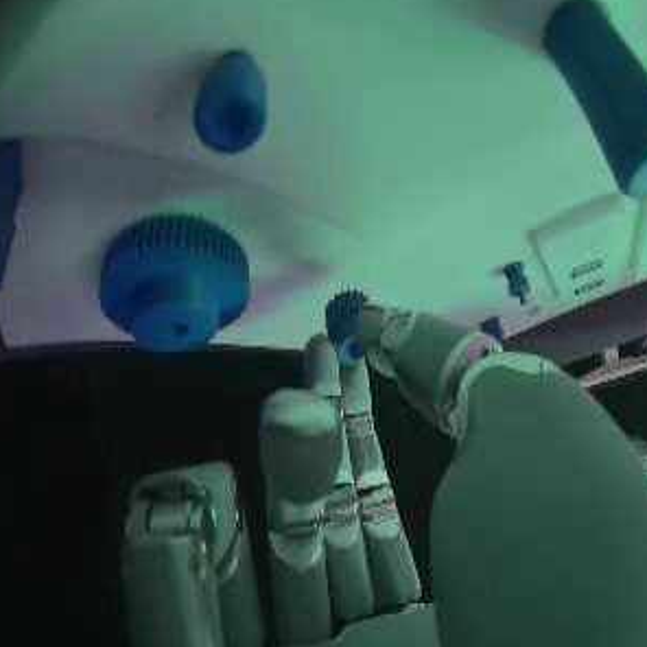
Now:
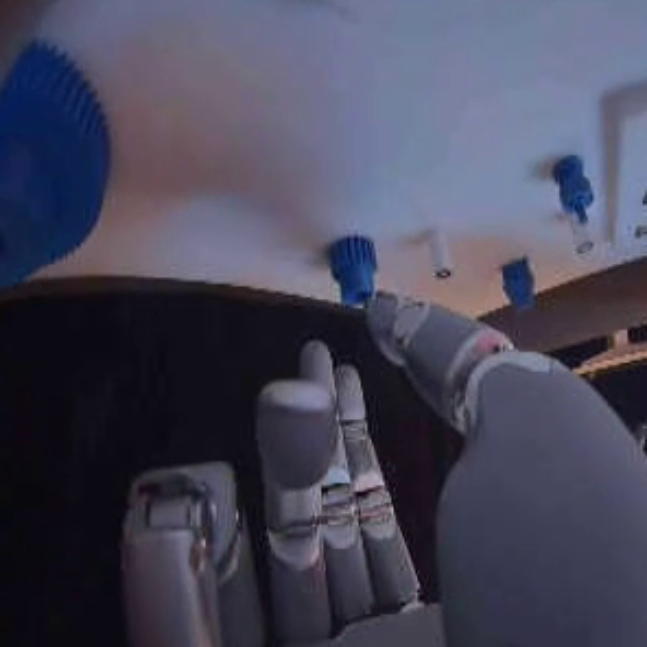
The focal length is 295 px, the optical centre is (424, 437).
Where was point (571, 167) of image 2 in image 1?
[515, 269]
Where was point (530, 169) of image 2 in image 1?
[485, 272]
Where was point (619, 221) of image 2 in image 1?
[559, 290]
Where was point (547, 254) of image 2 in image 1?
[511, 316]
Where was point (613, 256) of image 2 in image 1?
[565, 307]
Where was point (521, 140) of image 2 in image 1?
[477, 263]
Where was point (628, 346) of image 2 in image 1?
[618, 362]
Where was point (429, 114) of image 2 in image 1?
[419, 263]
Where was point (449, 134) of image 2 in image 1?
[431, 269]
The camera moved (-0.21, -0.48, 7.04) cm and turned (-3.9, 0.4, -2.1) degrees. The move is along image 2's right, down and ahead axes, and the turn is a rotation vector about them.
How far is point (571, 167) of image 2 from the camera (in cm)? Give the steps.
Same point in image 1: (515, 269)
Lens distortion: too large to triangulate
Depth ≈ 9.3 cm
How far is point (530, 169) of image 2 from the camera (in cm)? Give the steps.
Same point in image 1: (485, 272)
Lens distortion: too large to triangulate
Depth ≈ 9.8 cm
